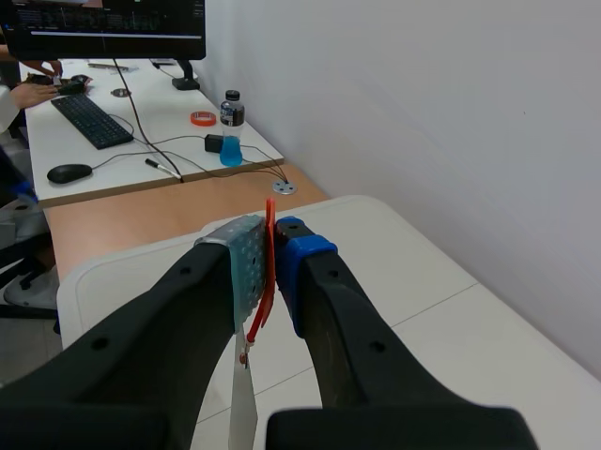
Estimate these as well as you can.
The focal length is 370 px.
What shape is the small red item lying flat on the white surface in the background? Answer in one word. Round
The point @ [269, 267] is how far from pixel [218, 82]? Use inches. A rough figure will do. 62 inches
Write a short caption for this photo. A black gripper holds a thin red-orange item above a pale surface in an office.
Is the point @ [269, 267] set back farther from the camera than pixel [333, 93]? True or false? false
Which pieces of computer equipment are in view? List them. Monitor, keyboard, mouse
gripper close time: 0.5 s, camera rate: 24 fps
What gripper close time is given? 0.5 s
